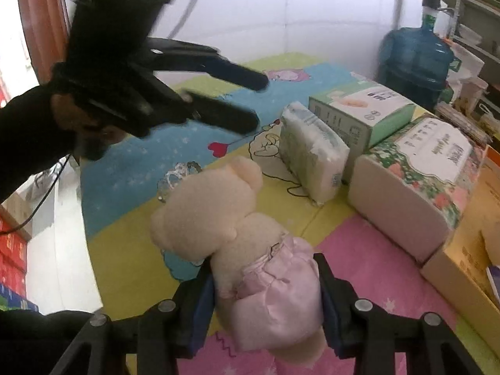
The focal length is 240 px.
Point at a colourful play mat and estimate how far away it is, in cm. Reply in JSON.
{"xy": [346, 237], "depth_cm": 17.3}
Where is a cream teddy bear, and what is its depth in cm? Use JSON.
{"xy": [229, 213], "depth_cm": 9.8}
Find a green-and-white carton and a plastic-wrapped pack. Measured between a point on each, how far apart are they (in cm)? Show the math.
Green-and-white carton: at (362, 107), depth ≈ 17.2 cm
Plastic-wrapped pack: at (311, 155), depth ≈ 17.4 cm
Gap in the image plane ≈ 6.0 cm
Depth gap = 17.4 - 17.2 = 0.2 cm
Distance = sqrt(gap in the image plane^2 + depth gap^2) = sqrt(6.0^2 + 0.2^2) = 6.0 cm
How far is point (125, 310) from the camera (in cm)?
13.5
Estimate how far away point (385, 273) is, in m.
0.151
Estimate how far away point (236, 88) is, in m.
0.350
